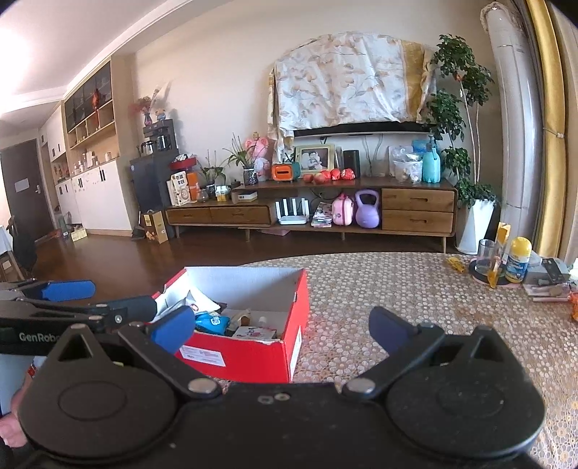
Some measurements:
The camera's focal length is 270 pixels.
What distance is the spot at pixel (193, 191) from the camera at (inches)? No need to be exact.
approximately 98 in

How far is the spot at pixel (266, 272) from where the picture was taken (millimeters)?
approximately 543 mm

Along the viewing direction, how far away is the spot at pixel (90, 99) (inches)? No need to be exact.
approximately 99 in

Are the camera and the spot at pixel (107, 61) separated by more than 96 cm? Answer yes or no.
yes

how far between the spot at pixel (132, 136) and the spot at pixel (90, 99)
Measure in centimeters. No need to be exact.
approximately 107 cm

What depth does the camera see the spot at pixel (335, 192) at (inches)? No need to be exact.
approximately 77 in

